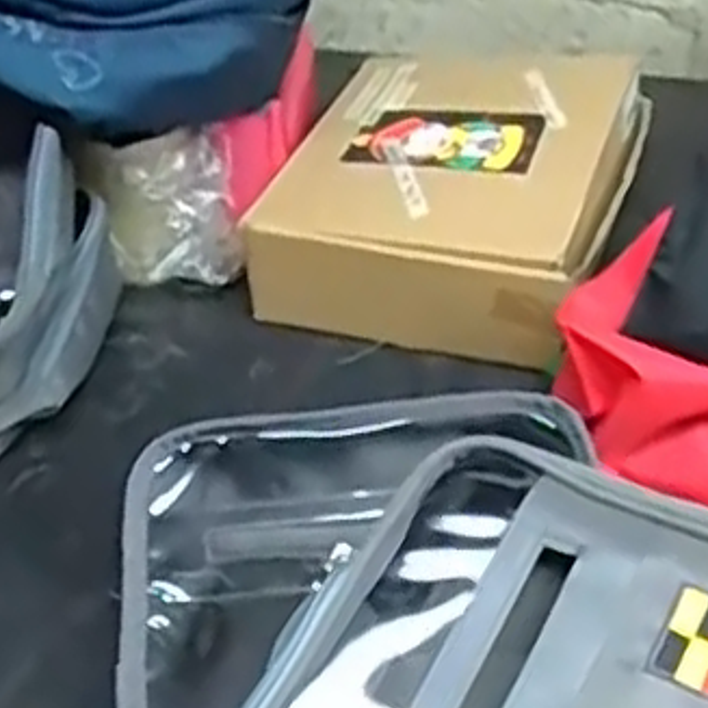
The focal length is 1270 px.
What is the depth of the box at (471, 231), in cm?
87.2
